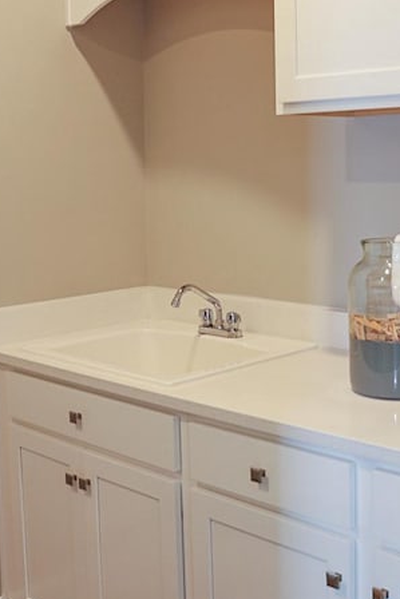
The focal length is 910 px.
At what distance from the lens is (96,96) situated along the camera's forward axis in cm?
274

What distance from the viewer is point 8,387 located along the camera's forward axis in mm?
2524

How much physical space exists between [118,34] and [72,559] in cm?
154

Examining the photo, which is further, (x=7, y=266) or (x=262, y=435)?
(x=7, y=266)

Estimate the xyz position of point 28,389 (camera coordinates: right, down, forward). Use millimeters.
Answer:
(-455, 237, 2452)

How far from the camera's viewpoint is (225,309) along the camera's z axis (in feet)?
8.84

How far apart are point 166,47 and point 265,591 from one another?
1664 mm

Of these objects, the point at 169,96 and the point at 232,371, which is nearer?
the point at 232,371

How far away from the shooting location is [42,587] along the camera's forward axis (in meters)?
2.52

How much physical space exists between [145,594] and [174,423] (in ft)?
1.44

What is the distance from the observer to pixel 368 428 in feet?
5.64

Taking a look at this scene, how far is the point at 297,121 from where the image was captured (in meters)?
2.44

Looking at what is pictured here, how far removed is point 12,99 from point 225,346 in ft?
3.01

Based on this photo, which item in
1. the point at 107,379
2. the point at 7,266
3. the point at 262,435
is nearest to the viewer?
the point at 262,435

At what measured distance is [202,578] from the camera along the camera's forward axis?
2.01 meters

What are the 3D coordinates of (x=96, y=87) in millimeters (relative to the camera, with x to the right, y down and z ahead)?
(-314, -647, 2739)

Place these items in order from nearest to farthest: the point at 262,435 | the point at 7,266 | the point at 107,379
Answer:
1. the point at 262,435
2. the point at 107,379
3. the point at 7,266

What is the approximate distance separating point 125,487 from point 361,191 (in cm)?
94

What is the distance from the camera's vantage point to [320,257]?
2.44 metres

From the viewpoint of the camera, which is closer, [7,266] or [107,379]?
[107,379]

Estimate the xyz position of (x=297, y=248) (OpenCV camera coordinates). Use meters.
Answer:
(0.27, -0.14, 2.50)

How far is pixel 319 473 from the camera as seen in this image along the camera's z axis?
5.73ft

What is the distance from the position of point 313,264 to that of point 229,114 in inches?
20.7
